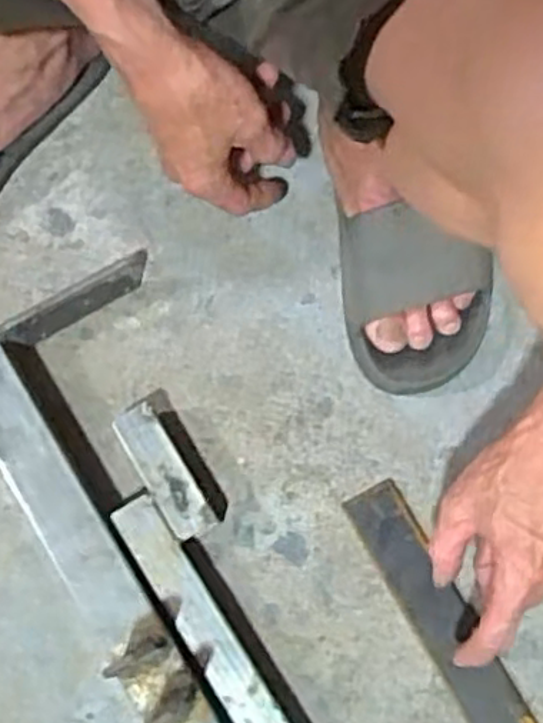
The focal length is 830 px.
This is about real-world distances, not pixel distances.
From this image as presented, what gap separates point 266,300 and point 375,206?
102mm

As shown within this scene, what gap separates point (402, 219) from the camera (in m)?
0.58

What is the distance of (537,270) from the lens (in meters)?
0.25

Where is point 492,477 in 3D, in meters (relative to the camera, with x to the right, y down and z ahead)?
(0.128, 0.069, 0.474)

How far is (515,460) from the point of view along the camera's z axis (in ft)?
1.53

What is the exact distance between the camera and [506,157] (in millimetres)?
230

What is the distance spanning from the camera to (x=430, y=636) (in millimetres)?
537

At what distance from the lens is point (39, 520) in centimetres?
51.7

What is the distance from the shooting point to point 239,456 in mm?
575

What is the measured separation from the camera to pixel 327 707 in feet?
1.71

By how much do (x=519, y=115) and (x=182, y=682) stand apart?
0.39 m

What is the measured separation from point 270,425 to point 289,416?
0.01 meters

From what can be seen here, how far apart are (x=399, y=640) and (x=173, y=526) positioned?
169 mm

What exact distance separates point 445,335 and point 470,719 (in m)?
0.26

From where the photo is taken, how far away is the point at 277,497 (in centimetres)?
56.7

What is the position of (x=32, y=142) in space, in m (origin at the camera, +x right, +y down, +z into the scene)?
(-0.180, -0.162, 0.642)

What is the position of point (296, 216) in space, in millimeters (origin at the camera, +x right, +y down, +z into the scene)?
(19, -106, 635)

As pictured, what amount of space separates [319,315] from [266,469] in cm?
12.2
